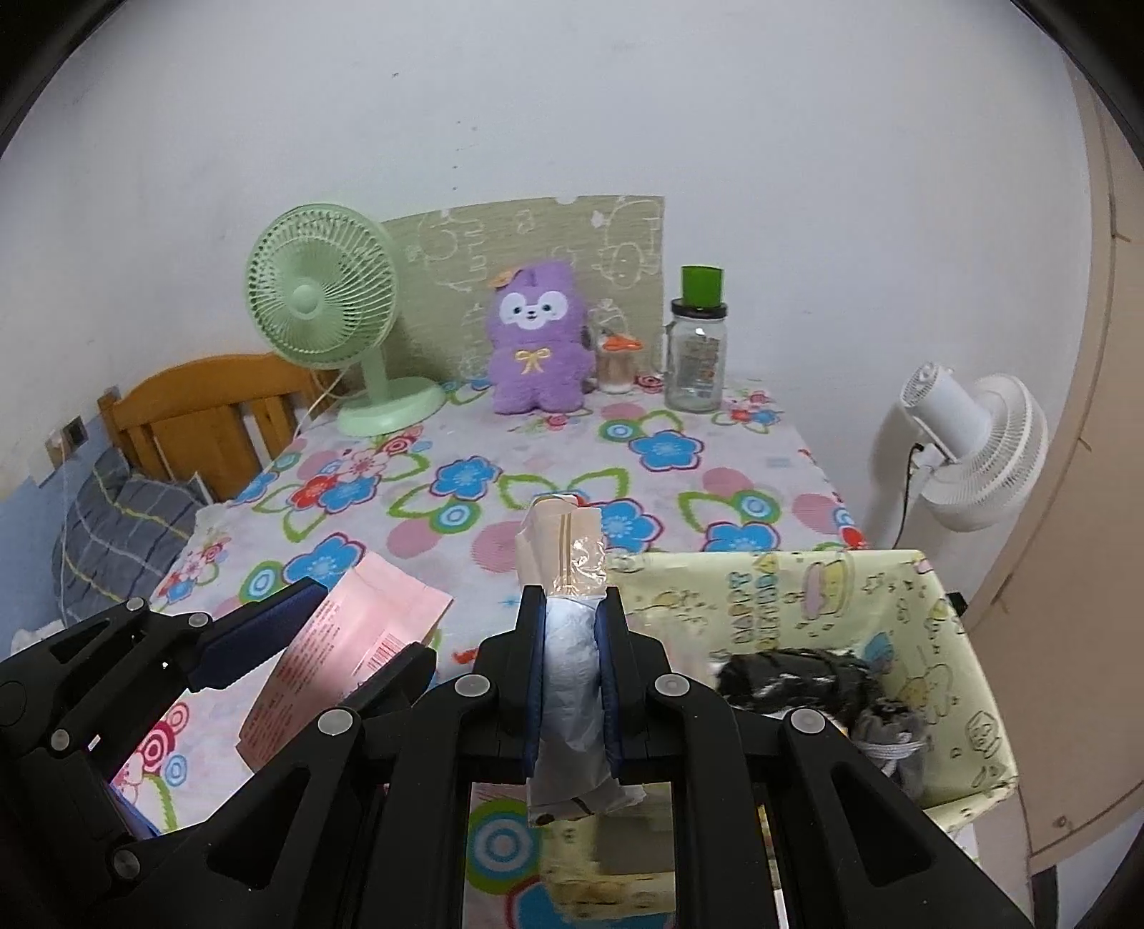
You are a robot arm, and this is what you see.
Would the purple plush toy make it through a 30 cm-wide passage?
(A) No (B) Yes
B
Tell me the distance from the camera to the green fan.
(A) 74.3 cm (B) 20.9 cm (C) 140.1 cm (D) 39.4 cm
D
